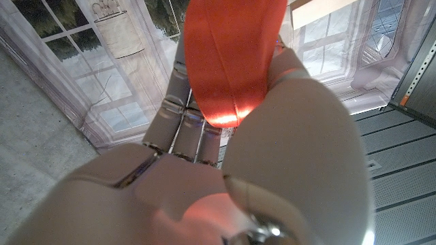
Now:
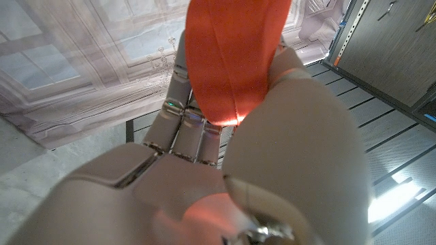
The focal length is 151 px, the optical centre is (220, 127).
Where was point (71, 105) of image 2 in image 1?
[138, 143]
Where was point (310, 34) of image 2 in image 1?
[365, 83]
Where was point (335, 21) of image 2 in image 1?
[398, 69]
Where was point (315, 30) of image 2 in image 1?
[371, 80]
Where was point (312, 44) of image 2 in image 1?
[369, 93]
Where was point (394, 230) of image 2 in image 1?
out of view
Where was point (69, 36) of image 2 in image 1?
[148, 96]
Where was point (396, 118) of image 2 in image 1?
out of view
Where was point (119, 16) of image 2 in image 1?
hidden
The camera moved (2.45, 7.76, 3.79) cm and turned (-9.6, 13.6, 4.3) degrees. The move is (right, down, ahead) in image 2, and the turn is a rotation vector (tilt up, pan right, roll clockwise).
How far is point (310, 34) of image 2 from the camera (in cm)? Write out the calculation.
Match in image 1: (365, 83)
Lens distortion: small, but non-square pixels can throw off triangulation
Estimated depth ~ 79.9 cm
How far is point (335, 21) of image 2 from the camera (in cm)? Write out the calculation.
Match in image 1: (398, 69)
Lens distortion: small, but non-square pixels can throw off triangulation
Estimated depth ~ 80.1 cm
